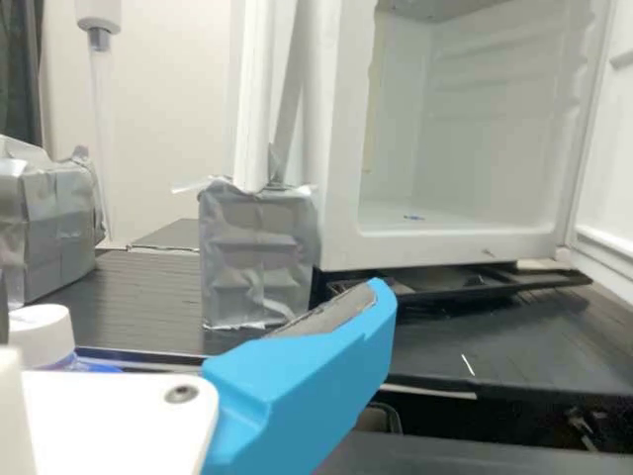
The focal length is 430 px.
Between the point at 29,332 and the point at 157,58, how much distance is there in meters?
0.963

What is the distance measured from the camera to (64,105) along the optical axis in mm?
1123

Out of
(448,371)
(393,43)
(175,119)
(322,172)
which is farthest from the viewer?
(175,119)

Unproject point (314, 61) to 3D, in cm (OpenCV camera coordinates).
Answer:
(-0.6, -15.2, 37.4)

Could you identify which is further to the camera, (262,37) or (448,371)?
(262,37)

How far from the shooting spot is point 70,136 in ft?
3.748

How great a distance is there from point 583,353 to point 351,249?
0.203 metres

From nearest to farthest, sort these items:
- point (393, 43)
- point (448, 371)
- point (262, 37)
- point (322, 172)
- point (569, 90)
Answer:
point (448, 371)
point (262, 37)
point (322, 172)
point (569, 90)
point (393, 43)

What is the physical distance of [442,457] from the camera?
8.37 inches

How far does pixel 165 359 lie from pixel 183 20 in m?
0.958

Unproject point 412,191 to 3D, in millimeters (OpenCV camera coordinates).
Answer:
(153, -76, 714)

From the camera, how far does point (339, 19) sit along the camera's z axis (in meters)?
0.345

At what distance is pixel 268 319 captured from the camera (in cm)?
36.4

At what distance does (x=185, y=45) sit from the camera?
1038 millimetres

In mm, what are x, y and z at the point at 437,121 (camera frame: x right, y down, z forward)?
(180, -179, 665)

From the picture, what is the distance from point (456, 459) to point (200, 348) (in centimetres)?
19.2

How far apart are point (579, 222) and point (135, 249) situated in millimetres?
550

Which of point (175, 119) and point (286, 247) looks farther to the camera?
point (175, 119)

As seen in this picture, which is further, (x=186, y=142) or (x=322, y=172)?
(x=186, y=142)

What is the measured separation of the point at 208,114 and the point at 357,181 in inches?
31.58

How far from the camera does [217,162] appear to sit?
3.625 feet

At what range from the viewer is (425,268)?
0.469m

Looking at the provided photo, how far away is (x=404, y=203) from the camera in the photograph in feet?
2.198
